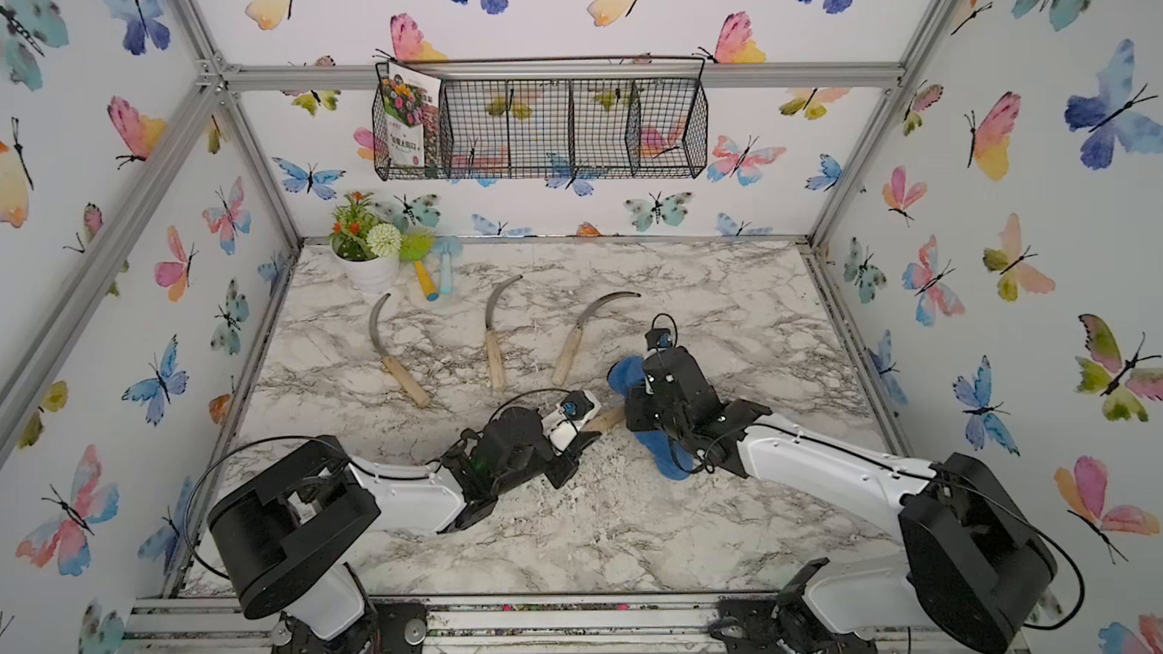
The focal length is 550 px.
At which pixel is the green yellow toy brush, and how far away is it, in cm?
(416, 248), 119.7 cm
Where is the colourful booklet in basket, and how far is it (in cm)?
(410, 99), 89.1 cm
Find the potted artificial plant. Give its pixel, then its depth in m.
(365, 245), 1.025 m
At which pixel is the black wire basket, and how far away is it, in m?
(649, 114), 0.986 m
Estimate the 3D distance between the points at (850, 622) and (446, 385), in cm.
66.9
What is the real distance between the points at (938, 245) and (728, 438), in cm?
60.4
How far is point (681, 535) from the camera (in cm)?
84.2
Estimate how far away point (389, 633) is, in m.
0.747
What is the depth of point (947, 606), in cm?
44.5
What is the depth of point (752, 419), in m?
0.621
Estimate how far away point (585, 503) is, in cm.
86.9
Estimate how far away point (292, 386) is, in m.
1.003
